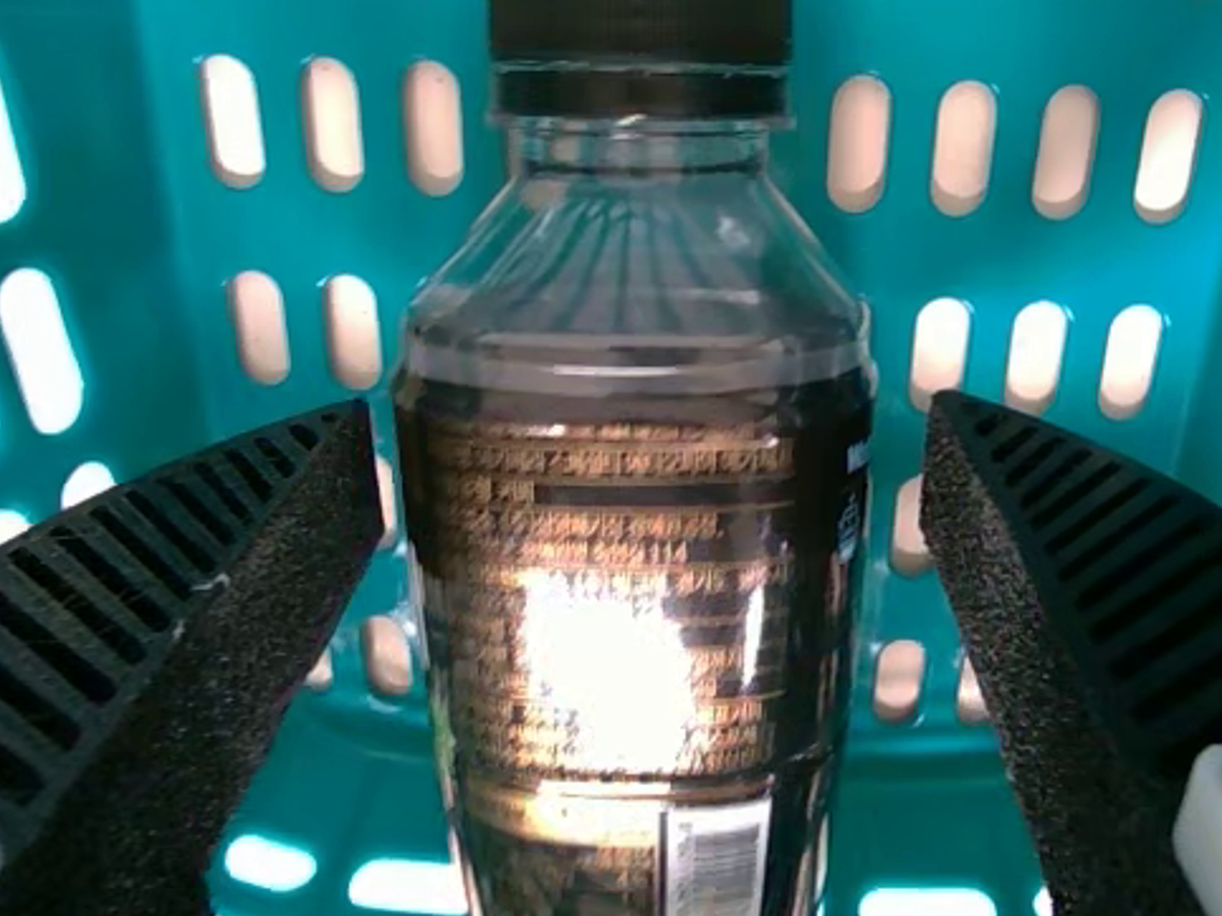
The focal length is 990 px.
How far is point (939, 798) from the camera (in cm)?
21.4
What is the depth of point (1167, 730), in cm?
7.9
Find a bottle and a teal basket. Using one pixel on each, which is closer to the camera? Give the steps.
Bottle: pixel (633, 380), depth ≈ 11.7 cm
Teal basket: pixel (1089, 158), depth ≈ 17.3 cm
Comparison: 11.7 < 17.3
Closer to the camera: bottle
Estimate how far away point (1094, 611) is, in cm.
9.2
